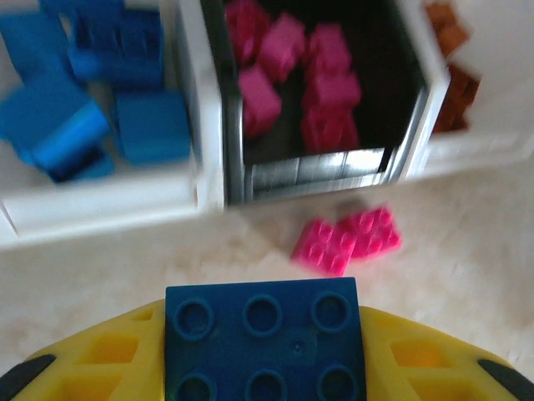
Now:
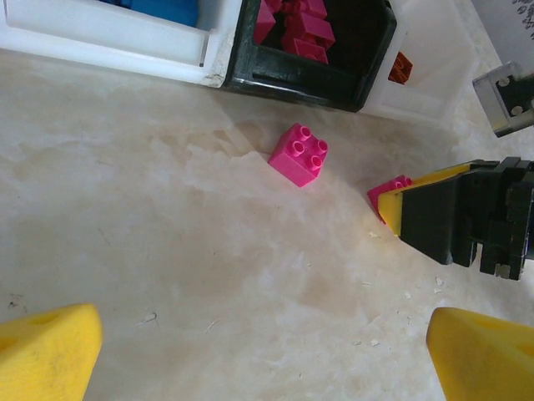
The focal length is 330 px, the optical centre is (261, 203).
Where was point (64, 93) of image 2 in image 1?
[85, 244]
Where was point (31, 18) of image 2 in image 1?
[34, 220]
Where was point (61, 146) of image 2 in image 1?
[87, 299]
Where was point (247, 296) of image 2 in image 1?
out of view
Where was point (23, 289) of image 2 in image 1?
out of view
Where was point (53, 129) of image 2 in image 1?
[80, 284]
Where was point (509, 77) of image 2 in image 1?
moved
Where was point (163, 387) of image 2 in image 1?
out of view
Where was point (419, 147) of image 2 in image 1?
[493, 180]
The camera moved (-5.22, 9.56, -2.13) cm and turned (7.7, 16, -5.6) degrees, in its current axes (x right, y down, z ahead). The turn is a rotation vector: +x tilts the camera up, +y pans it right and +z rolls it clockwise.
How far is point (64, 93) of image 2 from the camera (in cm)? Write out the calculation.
In image 1: (85, 244)
Lens distortion: small
Without the rotation = (85, 244) rotated by (-7.7, -16, 5.6) degrees = (-73, 278)
Shift in y = 278 - 93 = 185 px
Pixels from centre = 278 - 203 = 75 px
Depth = (focal length × move down - pixels from centre × move ahead) / shift = (330 × 9.56 - 75 × (-2.13)) / 185 = (3154.8 - (-159.75)) / 185 = 3314.55 / 185 = 17.9 cm
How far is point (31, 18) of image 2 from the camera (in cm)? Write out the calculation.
In image 1: (34, 220)
Lens distortion: small
Without the rotation = (34, 220) rotated by (-7.7, -16, 5.6) degrees = (-148, 242)
Shift in y = 242 - 18 = 224 px
Pixels from centre = 242 - 203 = 39 px
Depth = (focal length × move down - pixels from centre × move ahead) / shift = (330 × 9.56 - 39 × (-2.13)) / 224 = (3154.8 - (-83.07)) / 224 = 3237.87 / 224 = 14.5 cm
